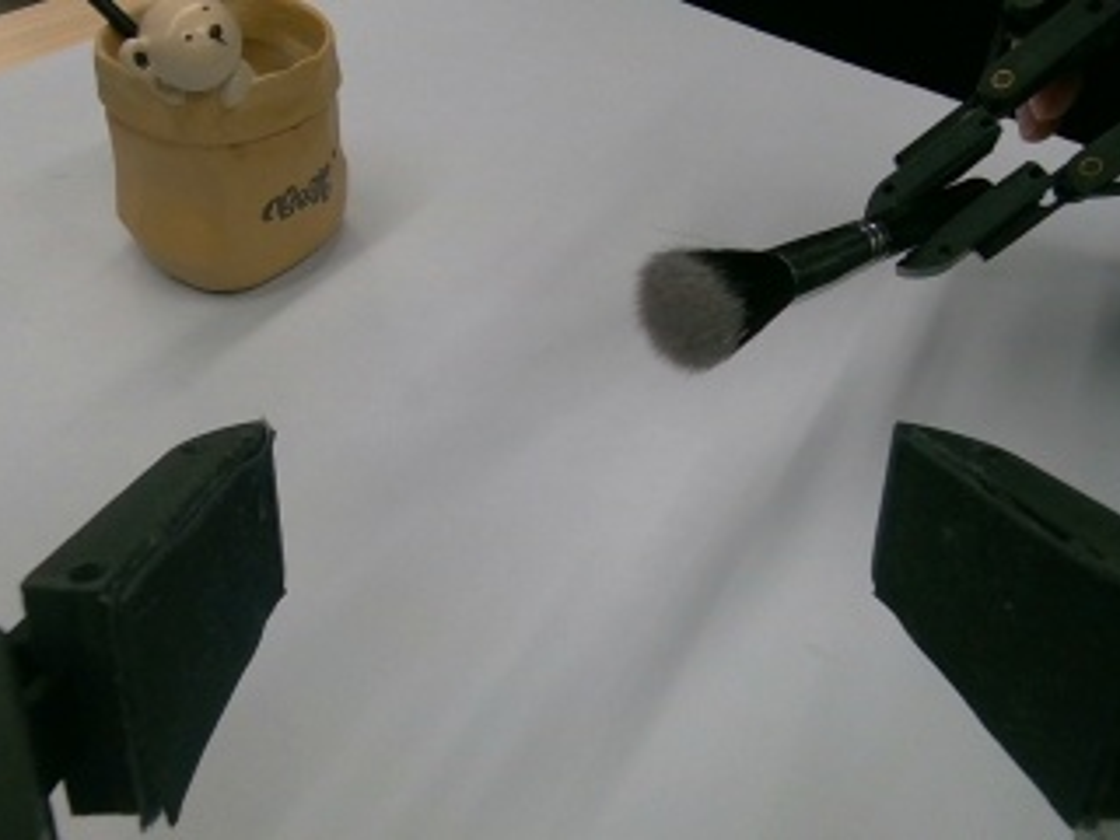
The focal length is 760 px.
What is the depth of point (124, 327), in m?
0.268
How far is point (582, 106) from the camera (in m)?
0.398
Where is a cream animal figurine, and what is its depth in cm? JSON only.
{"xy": [183, 50], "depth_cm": 20.9}
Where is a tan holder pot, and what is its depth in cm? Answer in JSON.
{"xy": [232, 173], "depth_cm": 24.6}
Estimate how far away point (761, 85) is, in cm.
43.3
